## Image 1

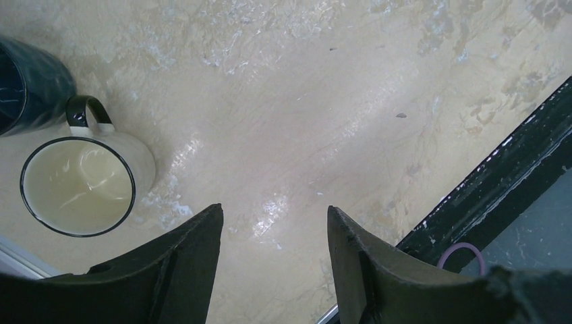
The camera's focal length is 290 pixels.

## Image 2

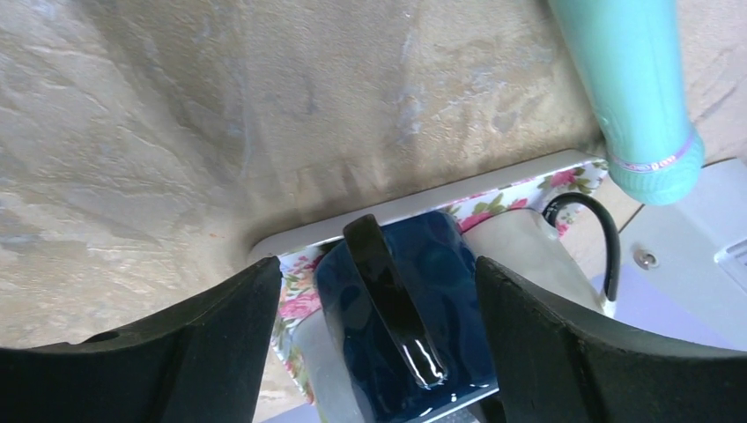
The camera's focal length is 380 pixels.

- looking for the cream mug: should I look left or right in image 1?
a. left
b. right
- a
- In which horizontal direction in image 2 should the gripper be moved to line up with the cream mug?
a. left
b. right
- b
